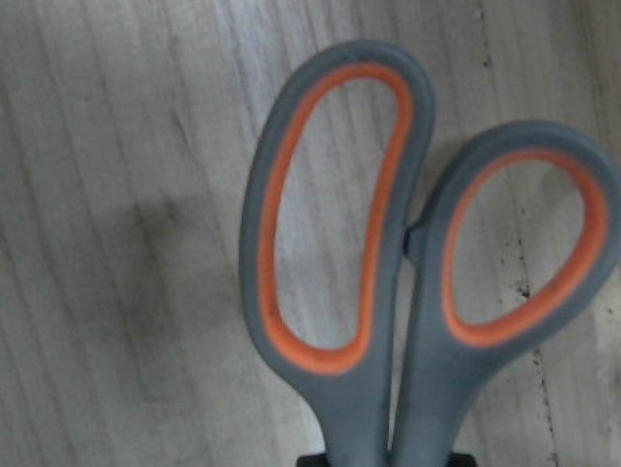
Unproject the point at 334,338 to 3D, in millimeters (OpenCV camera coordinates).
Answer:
(7, 32, 195)

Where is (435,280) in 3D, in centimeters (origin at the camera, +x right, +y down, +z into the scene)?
(2.6, 1.0, 13.4)

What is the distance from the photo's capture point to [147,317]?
18.9 cm

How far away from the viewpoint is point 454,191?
0.430 feet

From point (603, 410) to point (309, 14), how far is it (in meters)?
0.137

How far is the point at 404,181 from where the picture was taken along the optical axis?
132 mm

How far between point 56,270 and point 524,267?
5.46 inches

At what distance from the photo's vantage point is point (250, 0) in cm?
18.5

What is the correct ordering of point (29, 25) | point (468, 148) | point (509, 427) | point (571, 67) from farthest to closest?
point (509, 427) > point (29, 25) > point (571, 67) > point (468, 148)

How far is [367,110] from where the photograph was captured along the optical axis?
190 mm

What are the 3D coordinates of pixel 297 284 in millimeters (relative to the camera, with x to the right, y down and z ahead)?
(-4, 15, 193)

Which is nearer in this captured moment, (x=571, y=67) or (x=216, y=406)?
(x=571, y=67)

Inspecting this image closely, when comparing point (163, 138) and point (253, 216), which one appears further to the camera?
point (163, 138)

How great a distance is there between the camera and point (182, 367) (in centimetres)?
19.1

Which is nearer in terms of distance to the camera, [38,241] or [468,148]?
[468,148]

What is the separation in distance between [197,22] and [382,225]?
89mm

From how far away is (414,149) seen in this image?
13.1 centimetres

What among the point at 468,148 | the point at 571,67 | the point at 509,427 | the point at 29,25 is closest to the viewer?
the point at 468,148

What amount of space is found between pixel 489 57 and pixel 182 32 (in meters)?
0.089

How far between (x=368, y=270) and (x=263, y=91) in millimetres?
75

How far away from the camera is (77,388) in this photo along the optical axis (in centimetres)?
18.9

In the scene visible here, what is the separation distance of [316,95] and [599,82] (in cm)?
6.7

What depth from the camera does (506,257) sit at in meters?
0.197
